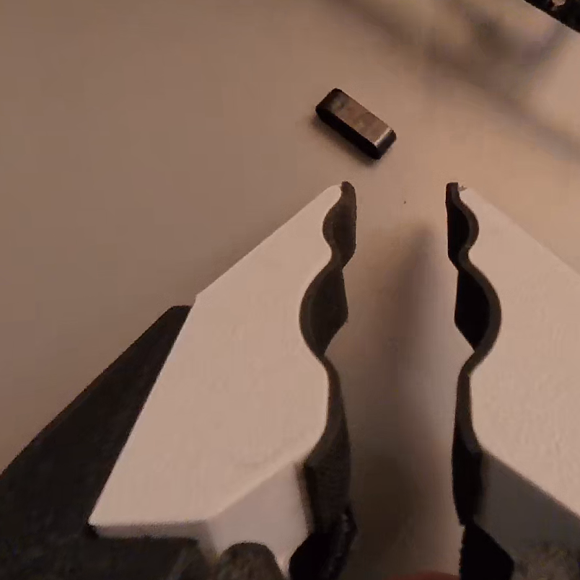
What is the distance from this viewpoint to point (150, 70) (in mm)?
171

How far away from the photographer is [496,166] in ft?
0.54

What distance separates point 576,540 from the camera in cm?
6.0

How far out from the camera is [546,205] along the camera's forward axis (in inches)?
6.30

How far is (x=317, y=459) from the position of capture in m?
0.07

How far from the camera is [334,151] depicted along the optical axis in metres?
0.17

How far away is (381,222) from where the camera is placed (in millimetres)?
160

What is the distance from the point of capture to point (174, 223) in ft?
0.53
